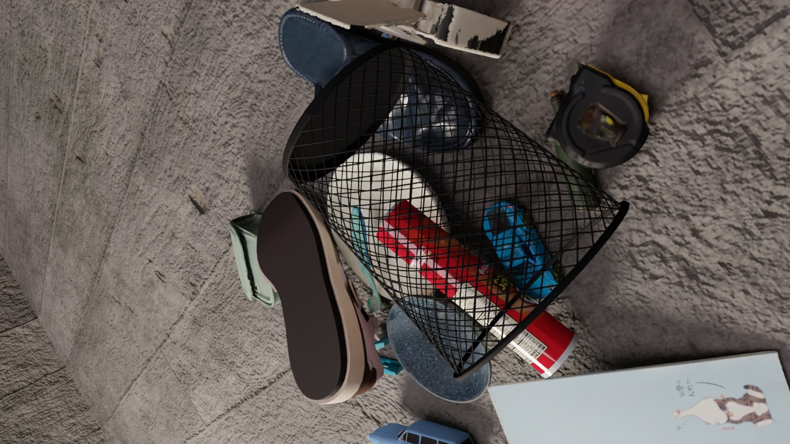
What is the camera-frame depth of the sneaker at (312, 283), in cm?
73.7
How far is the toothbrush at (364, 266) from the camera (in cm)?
66.8
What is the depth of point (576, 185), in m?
0.47
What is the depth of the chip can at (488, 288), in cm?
55.6
